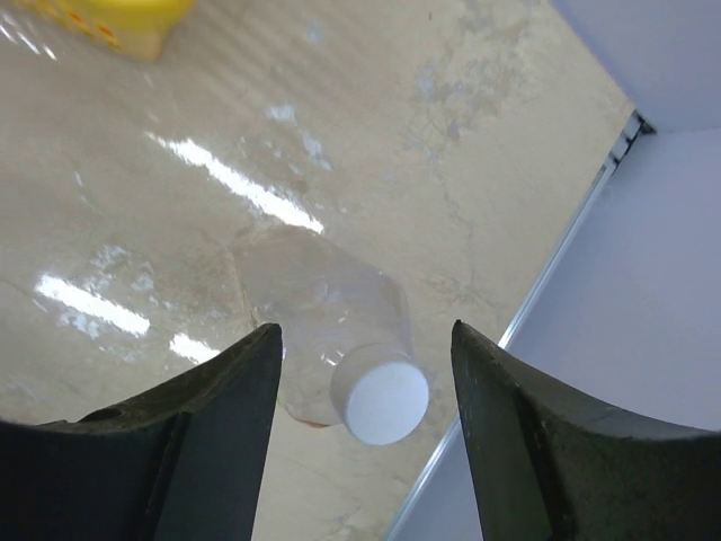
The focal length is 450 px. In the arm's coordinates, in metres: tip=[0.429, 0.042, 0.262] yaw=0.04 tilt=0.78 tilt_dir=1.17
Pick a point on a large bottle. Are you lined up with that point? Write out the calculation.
Large bottle: pixel (352, 374)
Going straight down, the gripper lands at: (252, 246)
Error right in the image ≈ 0.006 m
Error up in the image ≈ -0.028 m
Image right, in the arm's axes = (cos(yaw), sin(yaw)) = (cos(0.04), sin(0.04)) = (0.999, 0.040)
Image up, in the arm's axes = (-sin(yaw), cos(yaw)) = (-0.040, 0.999)
Move = error right × image right + error up × image up = 0.006 × (0.999, 0.040) + (-0.028) × (-0.040, 0.999) = (0.007, -0.028) m
Goal = tip + move = (0.429, 0.042) + (0.007, -0.028) = (0.436, 0.014) m
Distance to move = √(0.007² + (-0.028)²) = 0.029 m
Lined up (within 0.02 m)? 0.029 ≥ 0.02, so no
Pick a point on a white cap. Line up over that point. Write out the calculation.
White cap: pixel (379, 389)
Going straight down, the gripper lands at: (252, 246)
Error right in the image ≈ 0.016 m
Error up in the image ≈ -0.034 m
Image right, in the arm's axes = (cos(yaw), sin(yaw)) = (cos(0.04), sin(0.04)) = (0.999, 0.040)
Image up, in the arm's axes = (-sin(yaw), cos(yaw)) = (-0.040, 0.999)
Move = error right × image right + error up × image up = 0.016 × (0.999, 0.040) + (-0.034) × (-0.040, 0.999) = (0.017, -0.033) m
Goal = tip + move = (0.429, 0.042) + (0.017, -0.033) = (0.446, 0.009) m
Distance to move = √(0.017² + (-0.033)²) = 0.037 m
Lined up before the move (within 0.02 m)? 0.037 ≥ 0.02, so no
